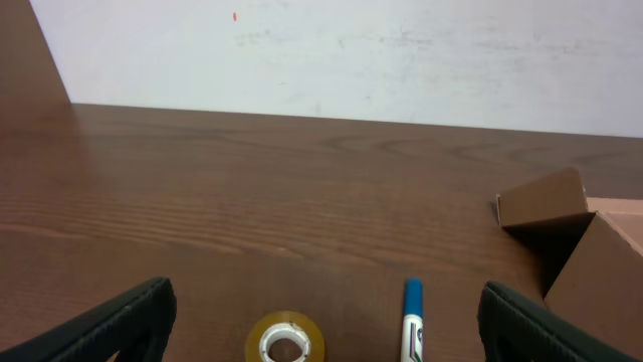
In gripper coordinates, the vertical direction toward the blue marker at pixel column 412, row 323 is down.
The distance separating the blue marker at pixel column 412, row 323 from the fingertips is 7.1 inches.
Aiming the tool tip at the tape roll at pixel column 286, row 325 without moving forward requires 1.1 inches to the left and 5.0 inches down.
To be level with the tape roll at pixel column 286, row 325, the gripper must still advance 3.8 inches.
